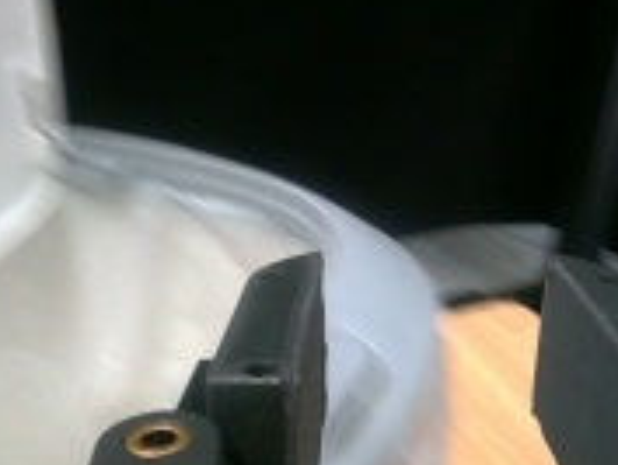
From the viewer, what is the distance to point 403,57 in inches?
53.02

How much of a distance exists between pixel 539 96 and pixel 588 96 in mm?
108

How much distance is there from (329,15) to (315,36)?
0.131ft

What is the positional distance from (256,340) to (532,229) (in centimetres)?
169.3

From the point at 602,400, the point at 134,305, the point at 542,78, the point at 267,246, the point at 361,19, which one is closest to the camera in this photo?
the point at 602,400

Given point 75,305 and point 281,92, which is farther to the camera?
point 281,92

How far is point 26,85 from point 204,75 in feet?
3.204

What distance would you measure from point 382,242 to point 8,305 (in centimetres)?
16.9

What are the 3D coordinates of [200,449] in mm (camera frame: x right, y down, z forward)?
(-10, 20, 69)

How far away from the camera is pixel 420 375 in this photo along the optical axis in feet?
0.584

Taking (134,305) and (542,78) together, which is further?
(542,78)

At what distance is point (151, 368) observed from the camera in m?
0.320

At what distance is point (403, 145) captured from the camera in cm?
144.3

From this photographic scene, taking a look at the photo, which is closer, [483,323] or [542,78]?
[483,323]

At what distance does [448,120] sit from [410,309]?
1298 millimetres

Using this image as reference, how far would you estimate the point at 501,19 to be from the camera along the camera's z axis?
54.27 inches

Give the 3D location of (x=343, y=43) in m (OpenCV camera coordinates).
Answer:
(0.061, -0.313, 1.292)

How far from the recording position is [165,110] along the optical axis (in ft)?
4.023

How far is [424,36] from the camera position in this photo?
4.398 feet

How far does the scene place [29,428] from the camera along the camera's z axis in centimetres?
33.6

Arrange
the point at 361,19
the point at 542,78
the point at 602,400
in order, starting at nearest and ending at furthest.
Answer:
the point at 602,400 → the point at 361,19 → the point at 542,78

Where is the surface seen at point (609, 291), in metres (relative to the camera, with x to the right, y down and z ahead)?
(0.038, 0.007, 0.092)

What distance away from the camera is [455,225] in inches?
62.90
